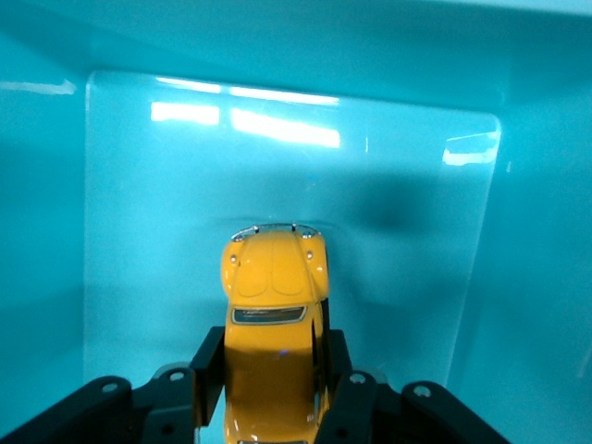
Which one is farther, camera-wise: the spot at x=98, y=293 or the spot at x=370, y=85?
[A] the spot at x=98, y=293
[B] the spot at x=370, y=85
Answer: A
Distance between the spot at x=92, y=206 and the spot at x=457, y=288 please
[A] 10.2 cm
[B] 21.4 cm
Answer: B
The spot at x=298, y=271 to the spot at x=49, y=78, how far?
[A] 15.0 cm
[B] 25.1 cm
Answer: A
